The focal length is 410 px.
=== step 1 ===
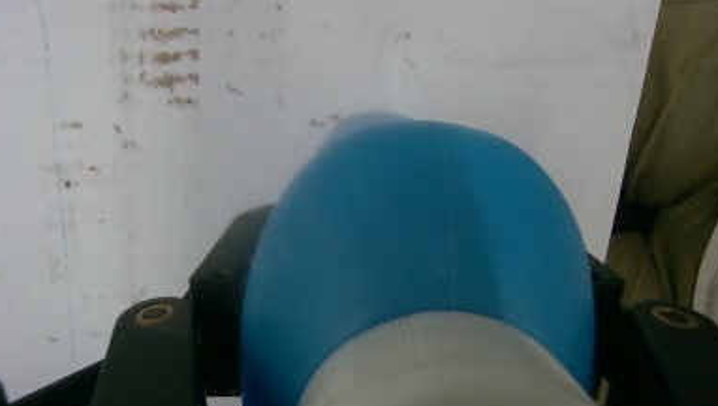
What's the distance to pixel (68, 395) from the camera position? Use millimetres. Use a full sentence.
From the viewpoint of this photo, pixel (68, 395) is 66 millimetres away.

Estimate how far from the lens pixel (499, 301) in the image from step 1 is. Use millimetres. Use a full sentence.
The estimated depth of pixel (499, 301) in the image from step 1 from the camera is 69 millimetres.

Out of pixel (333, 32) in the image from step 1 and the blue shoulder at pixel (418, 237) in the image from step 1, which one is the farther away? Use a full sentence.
Of pixel (333, 32) in the image from step 1 and the blue shoulder at pixel (418, 237) in the image from step 1, the camera is farther from pixel (333, 32) in the image from step 1.

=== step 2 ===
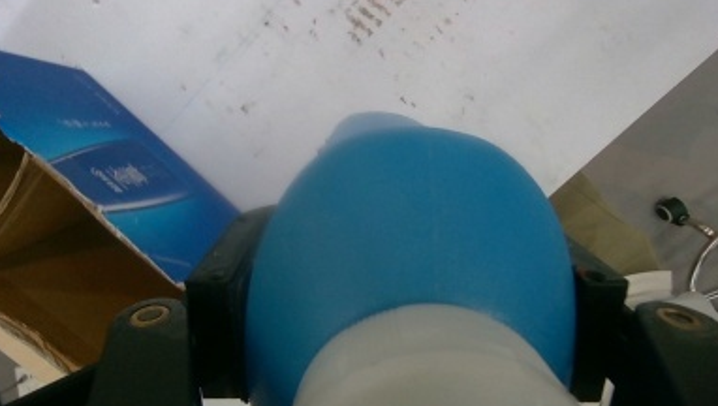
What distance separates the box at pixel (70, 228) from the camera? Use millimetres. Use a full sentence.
The box at pixel (70, 228) lies at roughly 336 millimetres from the camera.

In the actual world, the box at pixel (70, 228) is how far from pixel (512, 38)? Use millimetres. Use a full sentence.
distance from the box at pixel (70, 228) to pixel (512, 38) is roughly 414 millimetres

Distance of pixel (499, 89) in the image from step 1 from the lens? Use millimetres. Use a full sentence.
The estimated depth of pixel (499, 89) in the image from step 1 from the camera is 207 millimetres.

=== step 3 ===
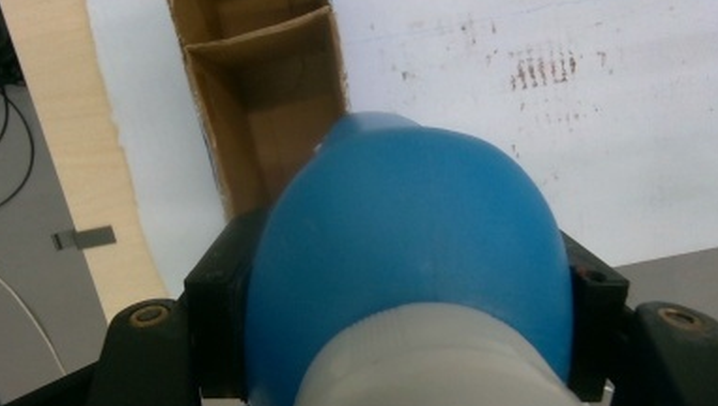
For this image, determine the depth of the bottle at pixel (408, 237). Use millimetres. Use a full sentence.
The camera's distance to the bottle at pixel (408, 237) comes out to 70 millimetres.

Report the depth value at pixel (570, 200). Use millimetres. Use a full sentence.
Pixel (570, 200) sits 470 millimetres from the camera.

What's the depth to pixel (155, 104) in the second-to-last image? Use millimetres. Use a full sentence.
Pixel (155, 104) in the second-to-last image appears at a camera distance of 368 millimetres.

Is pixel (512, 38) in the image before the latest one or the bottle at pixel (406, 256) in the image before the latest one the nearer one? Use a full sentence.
Pixel (512, 38) in the image before the latest one and the bottle at pixel (406, 256) in the image before the latest one differ in depth, and the closer of them is the bottle at pixel (406, 256) in the image before the latest one.

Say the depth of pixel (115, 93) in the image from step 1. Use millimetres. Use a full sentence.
The distance from the camera to pixel (115, 93) in the image from step 1 is 202 millimetres.

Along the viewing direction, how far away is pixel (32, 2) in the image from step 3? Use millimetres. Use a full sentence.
Looking through the camera, pixel (32, 2) in the image from step 3 is about 405 millimetres away.

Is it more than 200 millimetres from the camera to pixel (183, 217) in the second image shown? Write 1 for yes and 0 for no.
1

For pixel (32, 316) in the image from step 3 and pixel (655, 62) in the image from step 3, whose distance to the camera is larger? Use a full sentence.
Of pixel (32, 316) in the image from step 3 and pixel (655, 62) in the image from step 3, the one farther from the camera is pixel (32, 316) in the image from step 3.

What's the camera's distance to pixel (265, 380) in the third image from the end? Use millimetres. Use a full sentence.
The scene depth at pixel (265, 380) in the third image from the end is 72 millimetres.

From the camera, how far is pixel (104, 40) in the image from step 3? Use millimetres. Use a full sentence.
Judging by eye, pixel (104, 40) in the image from step 3 is 406 millimetres from the camera.

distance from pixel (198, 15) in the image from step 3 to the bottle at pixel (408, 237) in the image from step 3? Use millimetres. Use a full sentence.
Taking depth into account, pixel (198, 15) in the image from step 3 and the bottle at pixel (408, 237) in the image from step 3 are 318 millimetres apart.

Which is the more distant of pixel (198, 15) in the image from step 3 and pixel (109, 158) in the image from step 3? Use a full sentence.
Between pixel (109, 158) in the image from step 3 and pixel (198, 15) in the image from step 3, the one that lies farther from the camera is pixel (109, 158) in the image from step 3.

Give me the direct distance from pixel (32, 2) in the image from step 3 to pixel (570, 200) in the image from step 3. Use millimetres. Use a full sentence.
Pixel (32, 2) in the image from step 3 and pixel (570, 200) in the image from step 3 sit about 609 millimetres from each other.

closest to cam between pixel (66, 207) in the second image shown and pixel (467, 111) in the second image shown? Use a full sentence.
Of pixel (467, 111) in the second image shown and pixel (66, 207) in the second image shown, the one nearer the lens is pixel (66, 207) in the second image shown.

